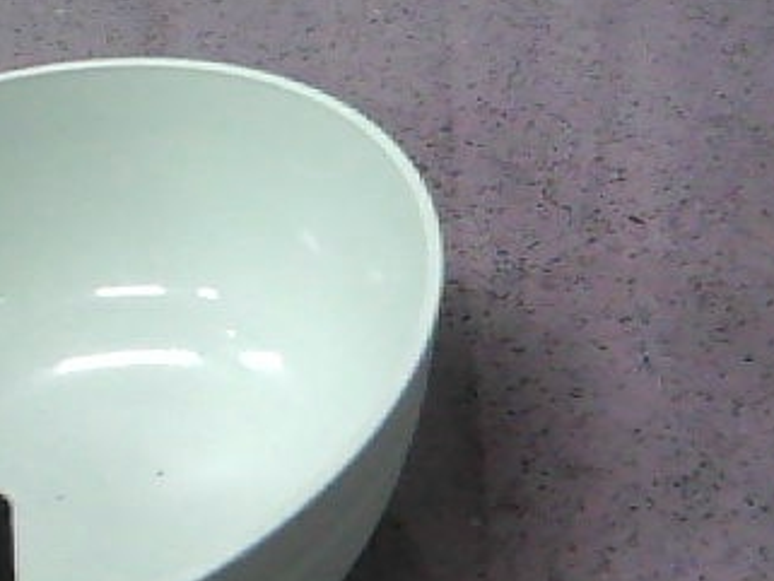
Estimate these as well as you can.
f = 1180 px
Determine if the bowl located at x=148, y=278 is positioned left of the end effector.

Yes.

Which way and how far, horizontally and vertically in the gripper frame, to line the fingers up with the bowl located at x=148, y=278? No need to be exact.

Move 8 centimeters left and 9 centimeters down.

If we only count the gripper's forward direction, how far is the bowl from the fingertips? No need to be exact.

24 centimeters more.

